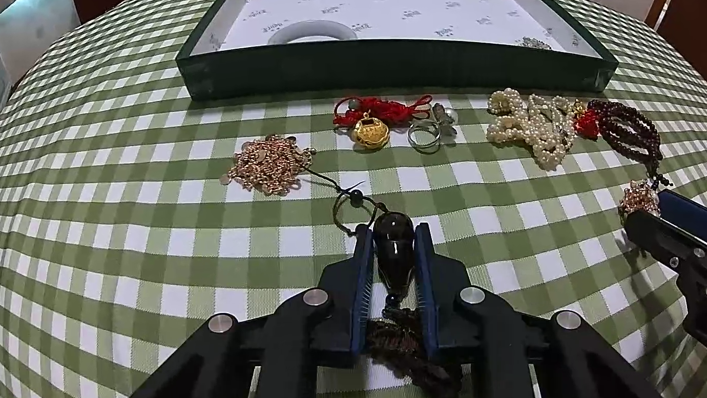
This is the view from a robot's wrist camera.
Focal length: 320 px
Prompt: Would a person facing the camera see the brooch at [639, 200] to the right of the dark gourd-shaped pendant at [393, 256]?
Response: no

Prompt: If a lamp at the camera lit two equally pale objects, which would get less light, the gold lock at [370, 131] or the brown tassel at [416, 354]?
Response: the gold lock

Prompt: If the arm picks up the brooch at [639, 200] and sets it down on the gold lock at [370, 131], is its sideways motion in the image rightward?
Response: no

